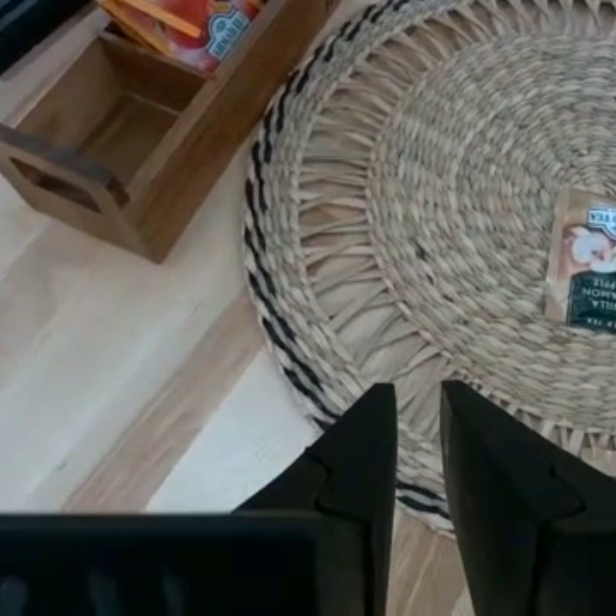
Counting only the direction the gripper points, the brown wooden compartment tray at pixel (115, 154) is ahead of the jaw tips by 20.4 centimeters.
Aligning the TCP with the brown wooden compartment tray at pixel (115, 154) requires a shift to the left.
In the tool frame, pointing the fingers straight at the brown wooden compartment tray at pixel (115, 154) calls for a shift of 14.5 centimeters to the left and 3.5 centimeters up.
